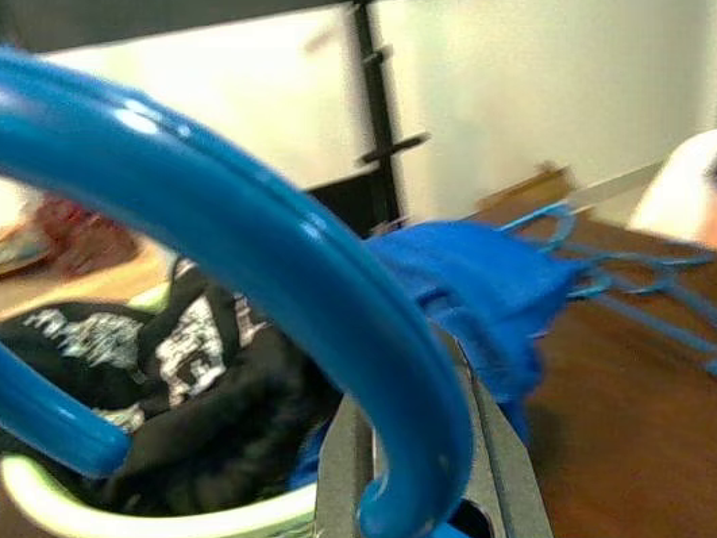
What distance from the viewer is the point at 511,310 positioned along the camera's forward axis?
0.307 metres

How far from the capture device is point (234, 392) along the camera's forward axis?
295mm

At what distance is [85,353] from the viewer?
1.196 feet

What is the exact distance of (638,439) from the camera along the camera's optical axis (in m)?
0.314

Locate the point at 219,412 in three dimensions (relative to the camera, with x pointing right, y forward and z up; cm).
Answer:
(-7.4, 29.1, -7.6)

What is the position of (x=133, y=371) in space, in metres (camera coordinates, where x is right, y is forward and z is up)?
(-0.152, 0.371, -0.069)

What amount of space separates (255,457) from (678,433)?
0.783 feet

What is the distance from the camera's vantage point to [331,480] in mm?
75

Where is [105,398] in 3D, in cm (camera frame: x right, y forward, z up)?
(-16.5, 35.9, -8.4)

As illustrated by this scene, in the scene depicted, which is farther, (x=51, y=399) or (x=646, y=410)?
(x=646, y=410)

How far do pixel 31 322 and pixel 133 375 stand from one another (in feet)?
0.249

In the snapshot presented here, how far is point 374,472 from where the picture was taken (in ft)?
0.239

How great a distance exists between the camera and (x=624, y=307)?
1.487 feet

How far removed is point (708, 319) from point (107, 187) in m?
0.470

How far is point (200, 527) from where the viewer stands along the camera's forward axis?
23.2 cm

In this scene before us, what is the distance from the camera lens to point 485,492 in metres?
0.071

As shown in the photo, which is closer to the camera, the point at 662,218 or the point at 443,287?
the point at 443,287

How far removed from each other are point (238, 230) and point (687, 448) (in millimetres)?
334

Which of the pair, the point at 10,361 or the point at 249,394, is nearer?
the point at 10,361

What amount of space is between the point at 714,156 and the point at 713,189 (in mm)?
51

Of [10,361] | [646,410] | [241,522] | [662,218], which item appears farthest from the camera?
[662,218]

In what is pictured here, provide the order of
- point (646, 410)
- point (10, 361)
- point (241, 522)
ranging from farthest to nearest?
point (646, 410) → point (241, 522) → point (10, 361)
